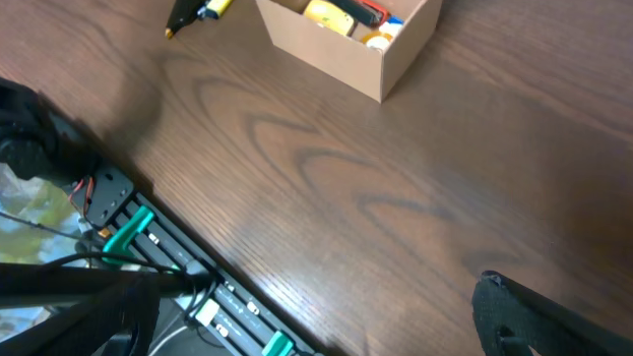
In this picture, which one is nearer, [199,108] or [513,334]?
[513,334]

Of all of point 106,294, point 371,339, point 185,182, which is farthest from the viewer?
point 185,182

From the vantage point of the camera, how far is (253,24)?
51.5 cm

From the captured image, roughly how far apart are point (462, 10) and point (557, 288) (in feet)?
1.23

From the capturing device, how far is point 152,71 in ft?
1.70

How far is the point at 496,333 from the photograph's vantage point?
8.3 cm

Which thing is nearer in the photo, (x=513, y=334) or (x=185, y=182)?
(x=513, y=334)

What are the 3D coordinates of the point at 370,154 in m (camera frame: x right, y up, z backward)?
(0.068, 0.030, -0.419)

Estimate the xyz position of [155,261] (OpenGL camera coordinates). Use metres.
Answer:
(-0.197, -0.103, -0.400)

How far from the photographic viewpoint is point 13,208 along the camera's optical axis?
17.42 inches

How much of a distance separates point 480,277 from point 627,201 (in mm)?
178

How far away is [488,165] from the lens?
392 millimetres

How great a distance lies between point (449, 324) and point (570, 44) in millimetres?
384

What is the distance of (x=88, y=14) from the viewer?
1.912 ft

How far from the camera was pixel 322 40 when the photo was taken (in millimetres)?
409

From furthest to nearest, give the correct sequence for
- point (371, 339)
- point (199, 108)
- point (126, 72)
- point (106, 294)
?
point (126, 72), point (199, 108), point (371, 339), point (106, 294)

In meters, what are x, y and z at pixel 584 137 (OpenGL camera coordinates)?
(0.313, 0.047, -0.385)

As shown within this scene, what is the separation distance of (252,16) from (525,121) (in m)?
0.42

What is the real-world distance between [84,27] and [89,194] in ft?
1.13

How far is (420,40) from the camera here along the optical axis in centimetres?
43.4

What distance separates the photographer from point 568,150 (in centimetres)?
38.4

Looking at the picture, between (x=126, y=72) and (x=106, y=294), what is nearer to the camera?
(x=106, y=294)

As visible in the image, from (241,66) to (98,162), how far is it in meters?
0.24
